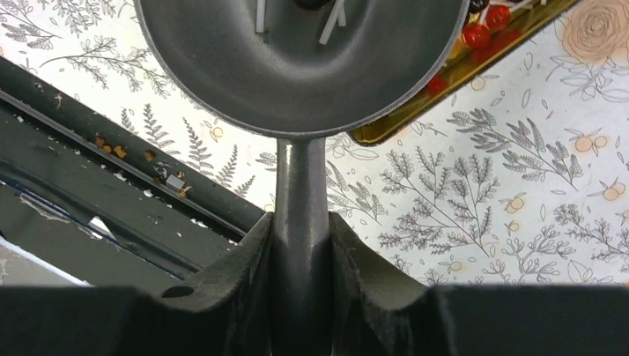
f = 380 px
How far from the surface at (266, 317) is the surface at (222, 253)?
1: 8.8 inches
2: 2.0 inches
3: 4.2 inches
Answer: 1
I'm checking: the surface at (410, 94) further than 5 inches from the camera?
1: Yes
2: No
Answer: 2
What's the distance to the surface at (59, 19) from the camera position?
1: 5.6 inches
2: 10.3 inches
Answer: 2
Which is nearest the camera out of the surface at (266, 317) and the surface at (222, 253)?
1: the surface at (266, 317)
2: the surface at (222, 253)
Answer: 1
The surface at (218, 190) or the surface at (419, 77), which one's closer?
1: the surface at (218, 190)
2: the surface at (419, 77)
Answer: 2
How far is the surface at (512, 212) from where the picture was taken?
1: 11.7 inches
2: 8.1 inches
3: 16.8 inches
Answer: 1
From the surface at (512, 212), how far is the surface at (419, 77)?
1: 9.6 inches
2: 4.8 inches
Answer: 1
